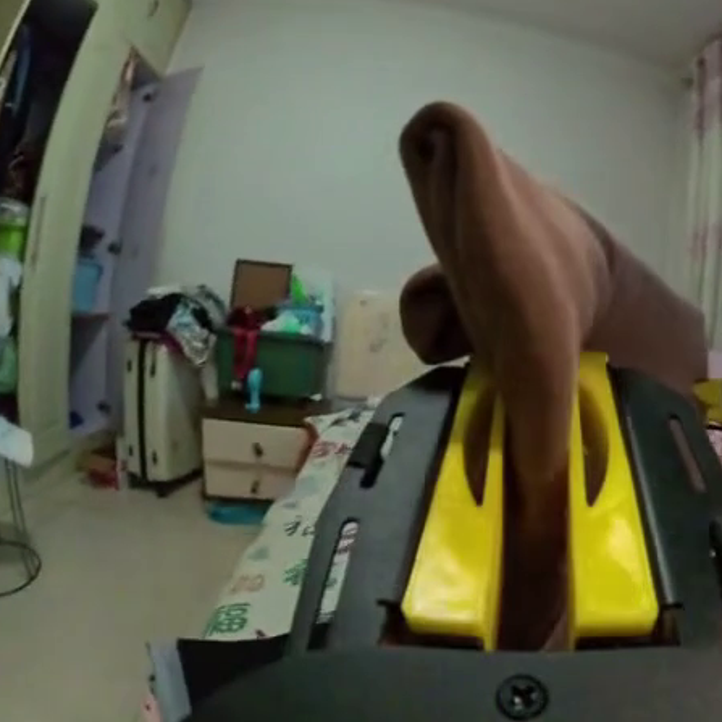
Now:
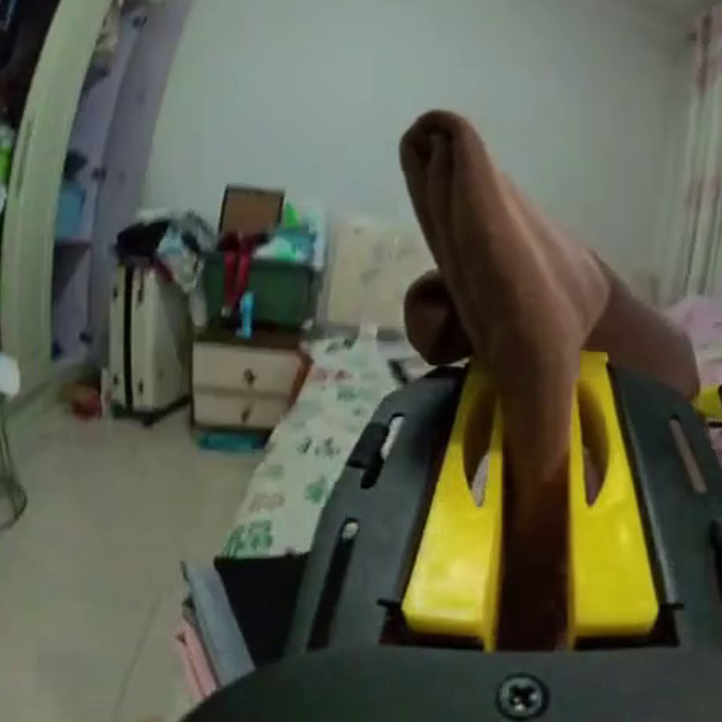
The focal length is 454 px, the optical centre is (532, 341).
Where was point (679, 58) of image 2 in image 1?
[676, 105]
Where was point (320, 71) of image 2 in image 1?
[322, 145]
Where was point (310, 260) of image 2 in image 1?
[318, 333]
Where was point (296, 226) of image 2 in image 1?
[303, 300]
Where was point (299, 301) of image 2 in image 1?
[308, 374]
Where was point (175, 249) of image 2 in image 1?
[185, 324]
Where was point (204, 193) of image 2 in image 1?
[215, 268]
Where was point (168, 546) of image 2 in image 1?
[178, 616]
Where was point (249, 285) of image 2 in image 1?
[257, 359]
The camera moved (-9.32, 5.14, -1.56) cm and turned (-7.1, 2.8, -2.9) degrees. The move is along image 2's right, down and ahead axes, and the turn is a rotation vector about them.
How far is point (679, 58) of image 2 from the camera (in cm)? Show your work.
Match in image 1: (676, 105)
Lens distortion: too large to triangulate
Depth by eye ~ 398.9 cm
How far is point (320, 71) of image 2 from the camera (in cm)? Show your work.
Match in image 1: (322, 145)
Lens distortion: too large to triangulate
Depth by eye ~ 288.9 cm
